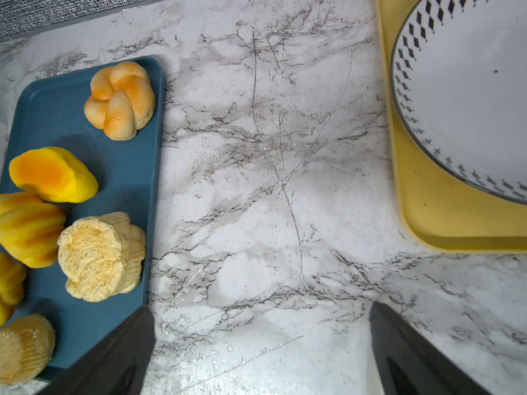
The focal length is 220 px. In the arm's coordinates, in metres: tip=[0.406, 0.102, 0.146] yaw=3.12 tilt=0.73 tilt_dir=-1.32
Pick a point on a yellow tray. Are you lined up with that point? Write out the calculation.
Yellow tray: at (459, 220)
Spot straight below the gripper: (293, 281)
Gap right in the image: about 0.146 m
Gap up in the image: about 0.052 m
Image right, in the arm's axes = (cos(yaw), sin(yaw)) = (cos(3.12), sin(3.12)) = (-1.000, 0.022)
Image up, in the arm's axes = (-sin(yaw), cos(yaw)) = (-0.022, -1.000)
Move = gap right * image right + gap up * image up = 0.146 * (-1.000, 0.022) + 0.052 * (-0.022, -1.000) = (-0.147, -0.049) m
Target = tip + move = (0.406, 0.102) + (-0.147, -0.049) = (0.259, 0.053) m
Length of the move = sqrt((-0.147)^2 + (-0.049)^2) = 0.155 m
Lined up (within 0.02 m)? 0.155 >= 0.02, so no
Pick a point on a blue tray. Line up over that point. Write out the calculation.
Blue tray: at (50, 121)
Spot straight below the gripper: (293, 281)
Gap right in the image: about -0.367 m
Gap up in the image: about 0.206 m
Image right, in the arm's axes = (cos(yaw), sin(yaw)) = (cos(3.12), sin(3.12)) = (-1.000, 0.022)
Image up, in the arm's axes = (-sin(yaw), cos(yaw)) = (-0.022, -1.000)
Move = gap right * image right + gap up * image up = -0.367 * (-1.000, 0.022) + 0.206 * (-0.022, -1.000) = (0.362, -0.214) m
Target = tip + move = (0.406, 0.102) + (0.362, -0.214) = (0.768, -0.112) m
Length of the move = sqrt(0.362^2 + (-0.214)^2) = 0.421 m
Lined up before the move (within 0.02 m)? 0.421 >= 0.02, so no
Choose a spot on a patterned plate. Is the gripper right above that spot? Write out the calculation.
Patterned plate: at (490, 65)
Spot straight below the gripper: (293, 281)
Gap right in the image: about 0.187 m
Gap up in the image: about 0.182 m
Image right, in the arm's axes = (cos(yaw), sin(yaw)) = (cos(3.12), sin(3.12)) = (-1.000, 0.022)
Image up, in the arm's axes = (-sin(yaw), cos(yaw)) = (-0.022, -1.000)
Move = gap right * image right + gap up * image up = 0.187 * (-1.000, 0.022) + 0.182 * (-0.022, -1.000) = (-0.191, -0.178) m
Target = tip + move = (0.406, 0.102) + (-0.191, -0.178) = (0.215, -0.076) m
Length of the move = sqrt((-0.191)^2 + (-0.178)^2) = 0.261 m
Lined up (within 0.02 m)? 0.261 >= 0.02, so no
